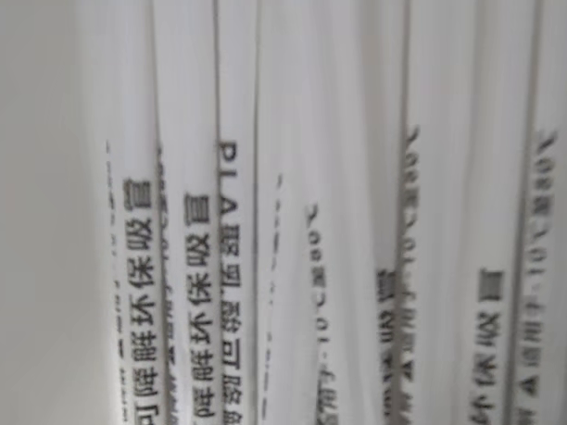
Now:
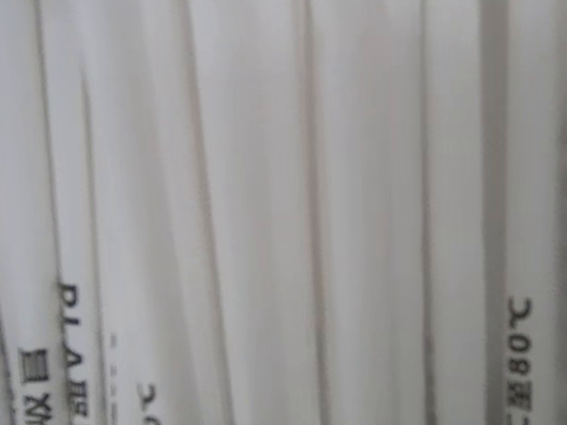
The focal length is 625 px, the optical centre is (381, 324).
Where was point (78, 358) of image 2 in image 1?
[233, 205]
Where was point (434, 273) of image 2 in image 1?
[544, 115]
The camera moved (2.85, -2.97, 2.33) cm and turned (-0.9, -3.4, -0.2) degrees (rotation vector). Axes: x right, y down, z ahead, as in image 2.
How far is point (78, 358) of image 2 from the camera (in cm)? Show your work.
In image 1: (233, 205)
Lens distortion: small, but non-square pixels can throw off triangulation
Estimated depth ≈ 10.4 cm
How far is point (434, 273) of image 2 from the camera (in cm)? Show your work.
In image 1: (544, 115)
Lens distortion: small, but non-square pixels can throw off triangulation
Estimated depth ≈ 8.5 cm
